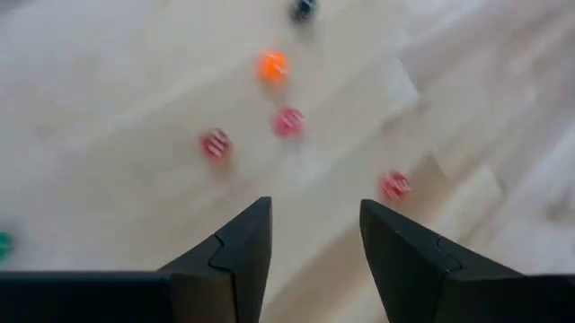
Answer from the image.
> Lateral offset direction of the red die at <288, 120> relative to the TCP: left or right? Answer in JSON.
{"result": "left"}
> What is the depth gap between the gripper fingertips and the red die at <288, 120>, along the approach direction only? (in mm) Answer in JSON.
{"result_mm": 98}
